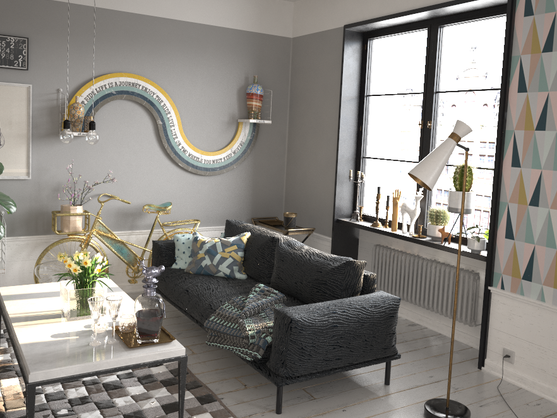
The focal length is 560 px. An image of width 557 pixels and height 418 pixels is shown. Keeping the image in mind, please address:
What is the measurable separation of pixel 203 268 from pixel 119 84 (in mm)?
1886

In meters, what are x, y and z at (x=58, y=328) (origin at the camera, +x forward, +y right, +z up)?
(2.97, -1.15, -0.63)

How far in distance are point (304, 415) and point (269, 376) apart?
0.30 meters

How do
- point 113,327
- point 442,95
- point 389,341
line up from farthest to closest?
point 442,95 → point 389,341 → point 113,327

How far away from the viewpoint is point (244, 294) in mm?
4098

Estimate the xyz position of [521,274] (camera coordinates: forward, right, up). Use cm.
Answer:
(370, 161, -43)

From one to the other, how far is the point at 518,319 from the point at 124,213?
3500 millimetres

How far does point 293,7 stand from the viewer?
592cm

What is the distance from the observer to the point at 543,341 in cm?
358

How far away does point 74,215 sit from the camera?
15.7 ft

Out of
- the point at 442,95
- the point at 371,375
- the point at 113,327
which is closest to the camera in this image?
the point at 113,327

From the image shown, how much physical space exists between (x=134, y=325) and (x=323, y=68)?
346cm

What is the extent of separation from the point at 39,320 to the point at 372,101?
11.9 ft

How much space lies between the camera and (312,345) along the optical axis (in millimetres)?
3170

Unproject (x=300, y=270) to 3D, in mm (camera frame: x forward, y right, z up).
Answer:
(3884, 155, -424)

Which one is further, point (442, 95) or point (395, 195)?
point (442, 95)

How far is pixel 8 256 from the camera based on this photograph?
4827 millimetres

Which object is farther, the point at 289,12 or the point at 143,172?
the point at 289,12

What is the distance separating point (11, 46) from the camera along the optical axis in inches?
180

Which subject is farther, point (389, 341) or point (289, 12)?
point (289, 12)

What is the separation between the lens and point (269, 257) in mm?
4401

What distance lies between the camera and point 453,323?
125 inches

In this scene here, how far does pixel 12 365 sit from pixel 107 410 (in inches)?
35.6
